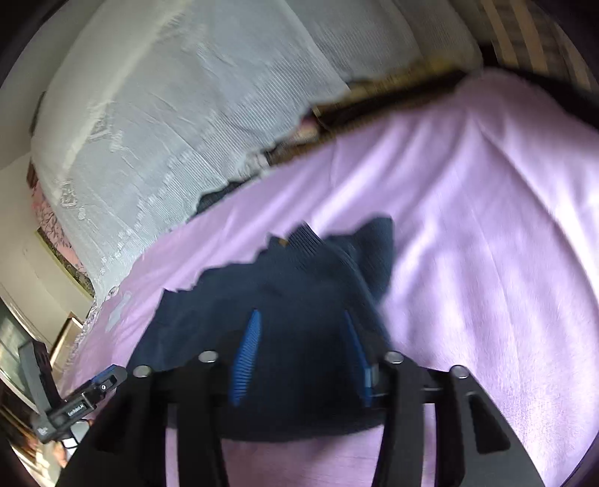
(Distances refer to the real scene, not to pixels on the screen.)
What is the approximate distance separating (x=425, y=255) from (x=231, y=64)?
2.043 feet

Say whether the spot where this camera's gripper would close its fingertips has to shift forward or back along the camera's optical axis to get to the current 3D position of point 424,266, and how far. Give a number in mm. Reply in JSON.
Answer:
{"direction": "forward", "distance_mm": 31}

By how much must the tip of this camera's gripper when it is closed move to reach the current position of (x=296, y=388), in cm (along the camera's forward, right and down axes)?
(0.1, -0.4, 4.9)

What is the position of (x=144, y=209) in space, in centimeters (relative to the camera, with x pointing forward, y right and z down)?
(72.4, -60.7, -17.5)

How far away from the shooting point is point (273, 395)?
0.432 feet

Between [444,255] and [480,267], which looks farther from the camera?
[444,255]

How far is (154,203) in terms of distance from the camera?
0.713 metres

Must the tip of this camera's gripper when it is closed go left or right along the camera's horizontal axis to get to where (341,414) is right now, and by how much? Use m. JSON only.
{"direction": "right", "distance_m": 0.022}

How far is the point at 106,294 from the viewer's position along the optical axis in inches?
32.49

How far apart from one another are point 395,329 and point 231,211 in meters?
0.439

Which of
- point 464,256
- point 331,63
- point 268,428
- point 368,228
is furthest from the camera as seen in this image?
point 331,63

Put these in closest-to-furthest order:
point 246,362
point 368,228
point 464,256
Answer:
point 246,362, point 464,256, point 368,228

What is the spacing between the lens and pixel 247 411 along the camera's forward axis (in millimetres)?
131

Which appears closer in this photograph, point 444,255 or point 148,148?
point 444,255

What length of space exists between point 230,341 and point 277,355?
0.073 m

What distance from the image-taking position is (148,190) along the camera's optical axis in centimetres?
67.9

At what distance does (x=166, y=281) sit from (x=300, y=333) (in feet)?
1.338

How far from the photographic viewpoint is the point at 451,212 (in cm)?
17.8

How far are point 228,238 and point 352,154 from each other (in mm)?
264

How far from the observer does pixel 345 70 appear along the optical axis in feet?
1.332

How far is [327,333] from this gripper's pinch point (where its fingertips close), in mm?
28

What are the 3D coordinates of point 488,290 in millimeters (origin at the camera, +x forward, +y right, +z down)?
(113, 123, 23)

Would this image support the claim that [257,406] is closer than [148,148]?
Yes

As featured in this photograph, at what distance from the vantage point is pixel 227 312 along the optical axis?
0.218 m

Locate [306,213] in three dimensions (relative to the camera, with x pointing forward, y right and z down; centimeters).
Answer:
(31.1, 0.7, -5.6)

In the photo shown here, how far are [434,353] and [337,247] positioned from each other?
121 millimetres

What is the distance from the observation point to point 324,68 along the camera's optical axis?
395 mm
